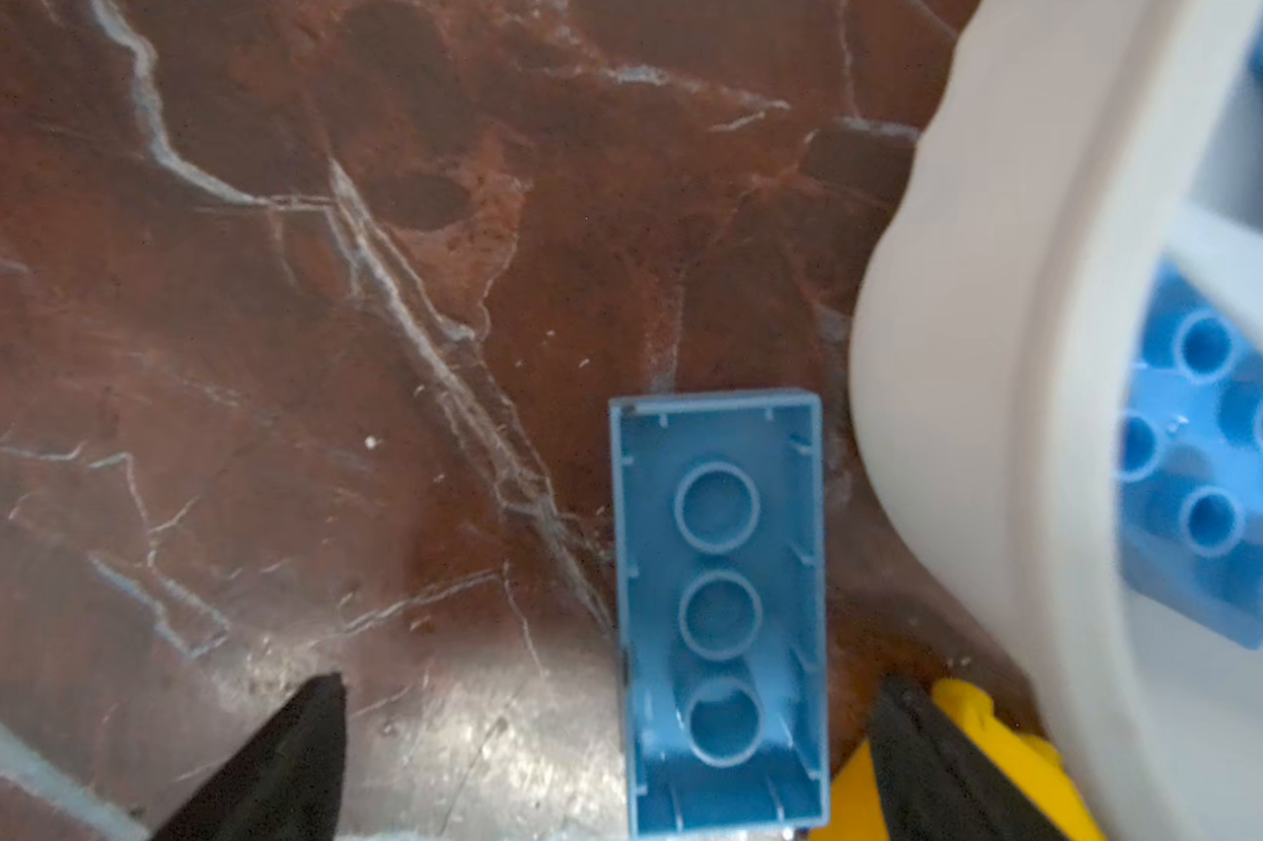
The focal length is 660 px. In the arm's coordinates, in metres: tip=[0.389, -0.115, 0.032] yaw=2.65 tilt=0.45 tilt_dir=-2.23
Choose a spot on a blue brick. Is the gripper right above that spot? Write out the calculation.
Blue brick: pixel (722, 620)
Where the gripper would land: (595, 647)
Offset right in the image ~ 0.019 m
Offset up in the image ~ 0.009 m
Image right, in the arm's axes = (cos(yaw), sin(yaw)) = (cos(2.65), sin(2.65)) = (-0.882, 0.472)
Image up, in the arm's axes = (-sin(yaw), cos(yaw)) = (-0.472, -0.882)
Move = offset right * image right + offset up * image up = 0.019 * (-0.882, 0.472) + 0.009 * (-0.472, -0.882) = (-0.021, 0.001) m
Target = tip + move = (0.389, -0.115) + (-0.021, 0.001) = (0.368, -0.114) m
Distance to move = sqrt((-0.021)**2 + 0.001**2) = 0.021 m
Lined up (within 0.02 m)? 0.021 >= 0.02, so no
